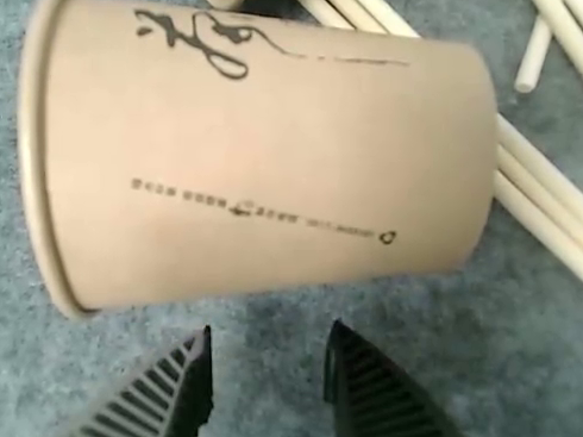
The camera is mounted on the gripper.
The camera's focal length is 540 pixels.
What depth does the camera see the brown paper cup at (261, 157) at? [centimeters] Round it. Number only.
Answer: 9
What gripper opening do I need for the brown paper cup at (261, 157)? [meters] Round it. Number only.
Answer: 0.05
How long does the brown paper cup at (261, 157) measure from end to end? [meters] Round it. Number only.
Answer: 0.08
